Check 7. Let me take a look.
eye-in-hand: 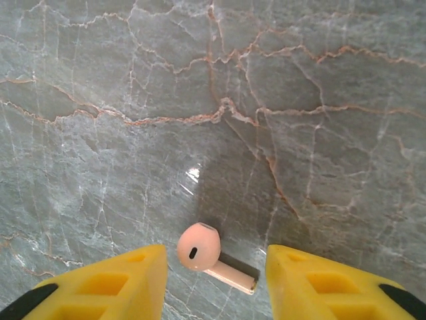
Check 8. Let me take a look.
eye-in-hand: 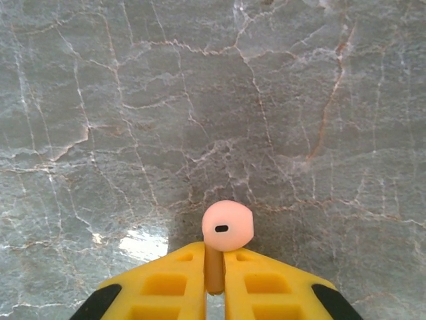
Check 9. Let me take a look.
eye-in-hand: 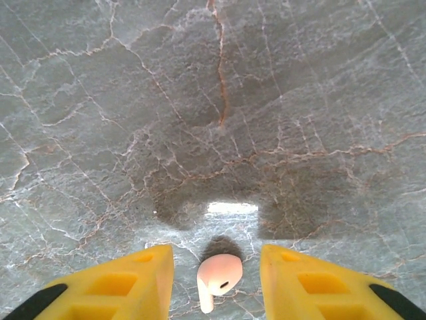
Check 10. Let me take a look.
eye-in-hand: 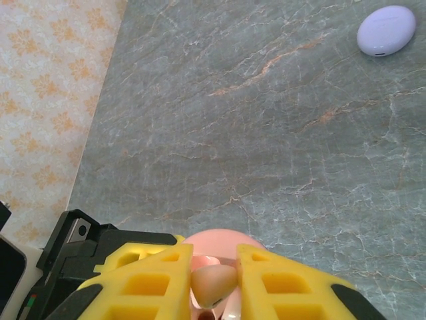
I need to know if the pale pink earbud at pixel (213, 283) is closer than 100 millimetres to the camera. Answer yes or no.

Yes

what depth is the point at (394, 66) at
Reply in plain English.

About 260 millimetres from the camera.

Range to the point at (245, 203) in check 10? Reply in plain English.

Roughly 328 millimetres.

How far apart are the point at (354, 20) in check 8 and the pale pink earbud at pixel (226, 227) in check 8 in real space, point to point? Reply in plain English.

Approximately 73 millimetres.

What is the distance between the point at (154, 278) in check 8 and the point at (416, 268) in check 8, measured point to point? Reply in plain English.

I get 86 millimetres.

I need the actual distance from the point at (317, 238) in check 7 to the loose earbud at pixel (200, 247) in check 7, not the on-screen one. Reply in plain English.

Looks like 39 millimetres.

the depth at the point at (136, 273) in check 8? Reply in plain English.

Close to 69 millimetres.

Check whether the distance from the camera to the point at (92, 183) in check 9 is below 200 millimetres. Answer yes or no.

Yes

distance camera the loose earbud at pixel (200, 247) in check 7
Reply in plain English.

Somewhere near 91 millimetres.

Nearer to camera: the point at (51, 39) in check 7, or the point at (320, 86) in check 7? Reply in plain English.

It looks like the point at (320, 86) in check 7 is nearer.

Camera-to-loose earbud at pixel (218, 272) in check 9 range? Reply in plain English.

100 millimetres, roughly.

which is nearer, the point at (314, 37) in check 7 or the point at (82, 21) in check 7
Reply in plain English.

Should be the point at (314, 37) in check 7.

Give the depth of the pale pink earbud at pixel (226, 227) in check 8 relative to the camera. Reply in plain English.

Depth: 79 millimetres.

